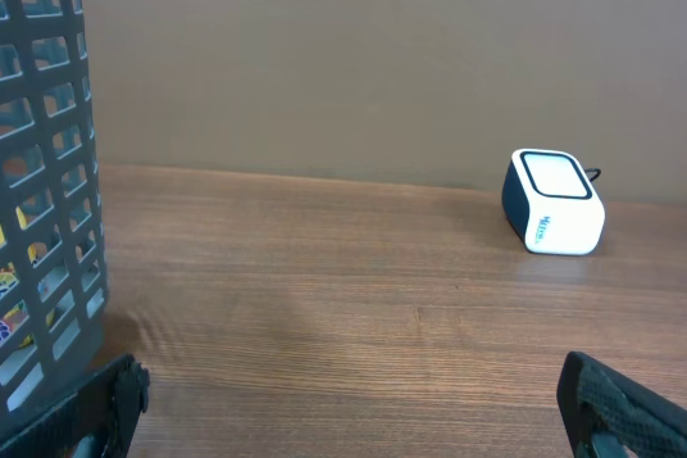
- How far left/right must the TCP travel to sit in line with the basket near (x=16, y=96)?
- 13.9 cm to the left, approximately.
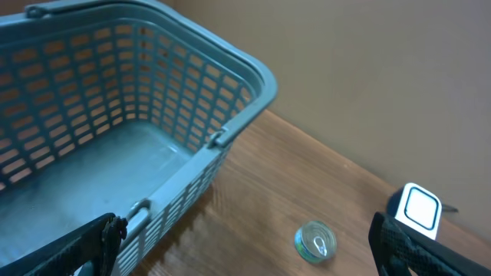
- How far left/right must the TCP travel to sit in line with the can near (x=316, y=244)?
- 13.6 cm to the right, approximately.
